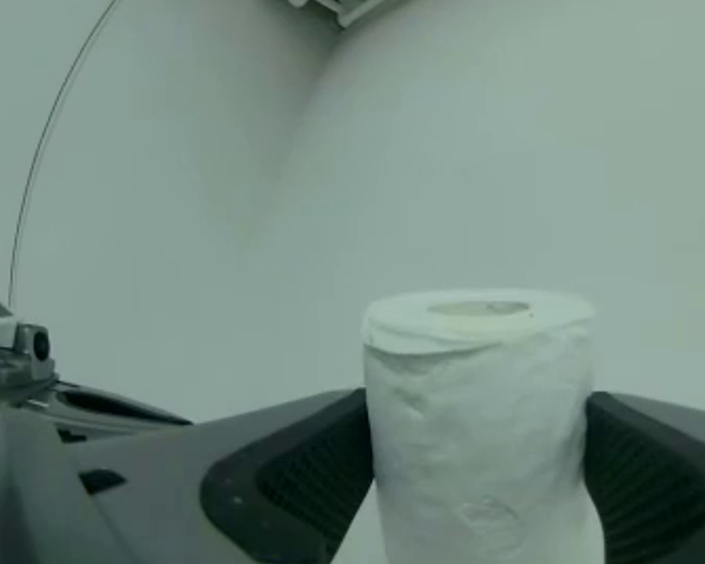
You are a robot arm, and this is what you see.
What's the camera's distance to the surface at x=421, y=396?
About 71 mm

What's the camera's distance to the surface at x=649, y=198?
About 263 mm

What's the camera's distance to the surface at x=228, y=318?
About 1144 mm

